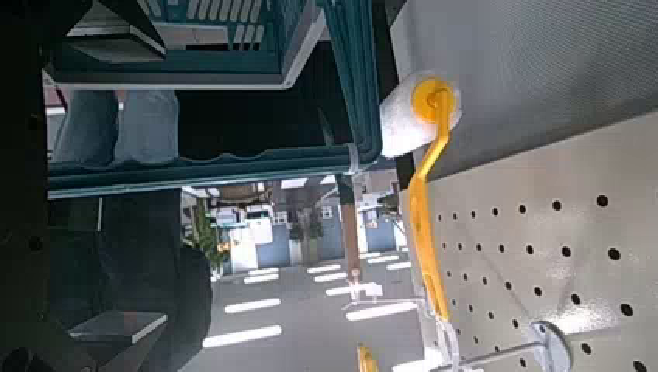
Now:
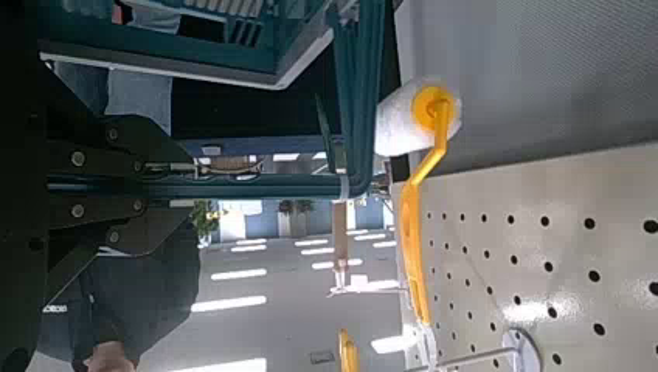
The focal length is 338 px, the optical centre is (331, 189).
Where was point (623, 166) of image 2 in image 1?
[628, 138]
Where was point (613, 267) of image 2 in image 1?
[633, 242]
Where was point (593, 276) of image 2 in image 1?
[613, 255]
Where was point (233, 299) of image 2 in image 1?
[248, 331]
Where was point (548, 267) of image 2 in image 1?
[566, 252]
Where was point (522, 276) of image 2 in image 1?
[539, 266]
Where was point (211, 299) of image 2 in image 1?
[226, 332]
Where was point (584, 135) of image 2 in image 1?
[586, 118]
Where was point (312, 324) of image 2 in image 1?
[330, 353]
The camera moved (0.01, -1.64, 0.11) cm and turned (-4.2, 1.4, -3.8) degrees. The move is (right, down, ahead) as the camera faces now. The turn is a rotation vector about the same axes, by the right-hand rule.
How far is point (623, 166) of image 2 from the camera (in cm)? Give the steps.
Match in image 1: (628, 138)
Lens distortion: small
With the camera's turn undone = (628, 138) rotated by (4.2, -1.4, 3.8) degrees = (620, 133)
Disparity in y = 133 - 166 = -33 px
Pixels from centre = 133 - 189 = -56 px
Depth = (focal length * move down - pixels from centre * move ahead) / disparity = (338 * (-1.64) - (-56) * 0.11) / (-33) = (-554.32 - (-6.16)) / (-33) = -548.16 / (-33) = 16.6 cm
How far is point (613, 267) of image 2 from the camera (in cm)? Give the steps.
Match in image 1: (633, 242)
Lens distortion: small
With the camera's turn undone = (633, 242) rotated by (4.2, -1.4, 3.8) degrees = (612, 235)
Disparity in y = 235 - 267 = -32 px
Pixels from centre = 235 - 189 = 46 px
Depth = (focal length * move down - pixels from centre * move ahead) / disparity = (338 * (-1.64) - 46 * 0.11) / (-32) = (-554.32 - 5.06) / (-32) = -559.38 / (-32) = 17.5 cm
